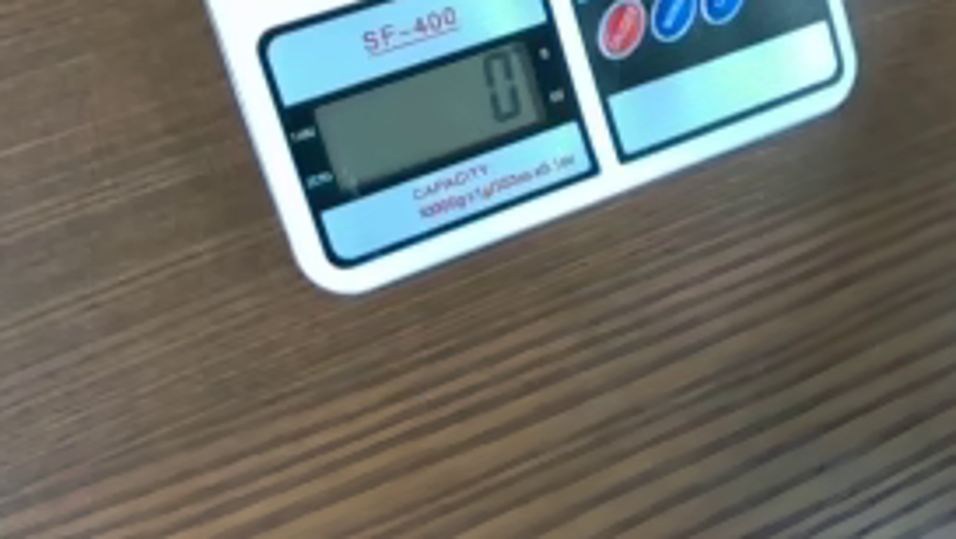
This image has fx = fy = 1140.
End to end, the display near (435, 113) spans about 5.0 cm.
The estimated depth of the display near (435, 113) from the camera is 25.8 cm.
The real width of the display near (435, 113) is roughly 1.9 cm.
